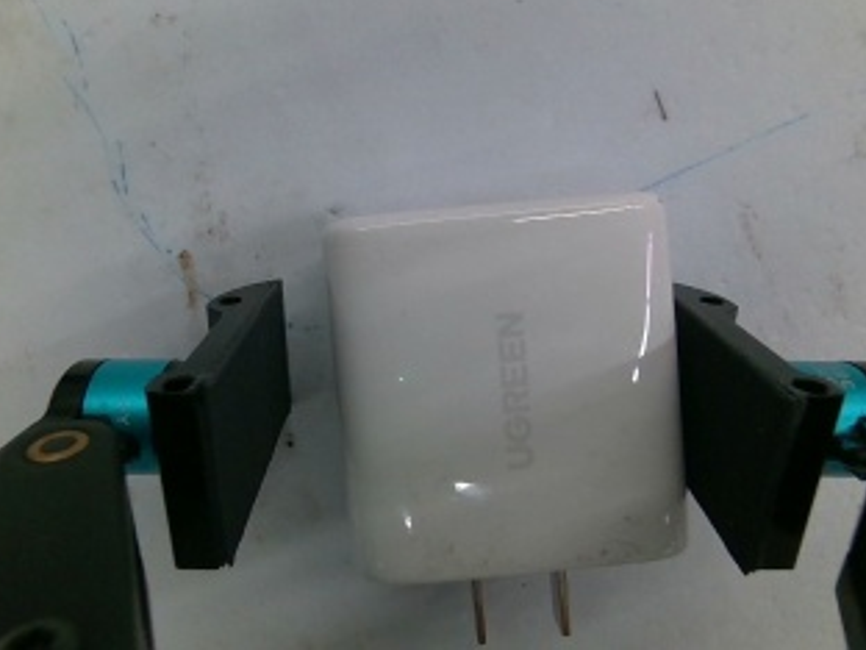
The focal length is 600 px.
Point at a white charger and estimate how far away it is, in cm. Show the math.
Position in the image: (503, 301)
Edge pixels: (492, 207), (525, 570)
Size in pixels = sqrt((525 - 492)^2 + (570 - 207)^2) = 364 px
True size ≈ 4.7 cm
Depth = focal length * true size / size in pixels = 600 * 4.7 / 364 = 7.7 cm
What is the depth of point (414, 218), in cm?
7.8
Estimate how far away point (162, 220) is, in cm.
10.4
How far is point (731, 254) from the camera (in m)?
0.105
